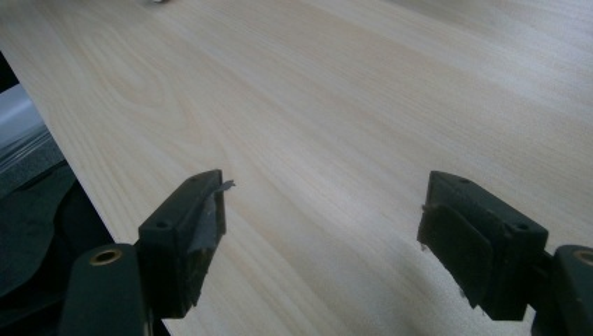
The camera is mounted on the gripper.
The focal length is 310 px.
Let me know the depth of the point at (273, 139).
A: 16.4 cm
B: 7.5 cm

A: 16.4 cm

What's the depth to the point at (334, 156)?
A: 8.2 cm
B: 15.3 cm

B: 15.3 cm

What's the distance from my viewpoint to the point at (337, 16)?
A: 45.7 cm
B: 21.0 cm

B: 21.0 cm

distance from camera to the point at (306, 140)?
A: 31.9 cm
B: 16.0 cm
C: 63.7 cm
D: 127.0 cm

B: 16.0 cm

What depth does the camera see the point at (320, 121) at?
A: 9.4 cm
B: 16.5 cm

B: 16.5 cm

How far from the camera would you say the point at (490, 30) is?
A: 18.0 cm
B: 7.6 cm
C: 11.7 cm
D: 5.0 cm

A: 18.0 cm

